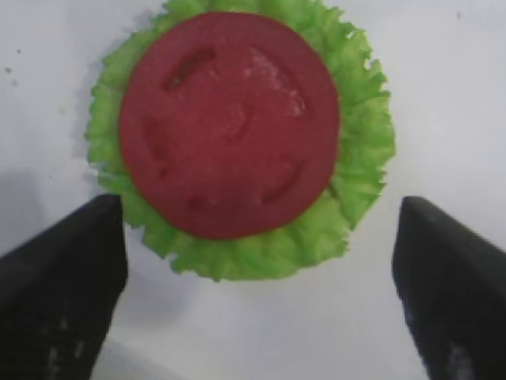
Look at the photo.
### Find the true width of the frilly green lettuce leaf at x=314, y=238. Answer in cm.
11 cm

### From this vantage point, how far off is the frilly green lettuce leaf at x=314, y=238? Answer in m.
0.19 m

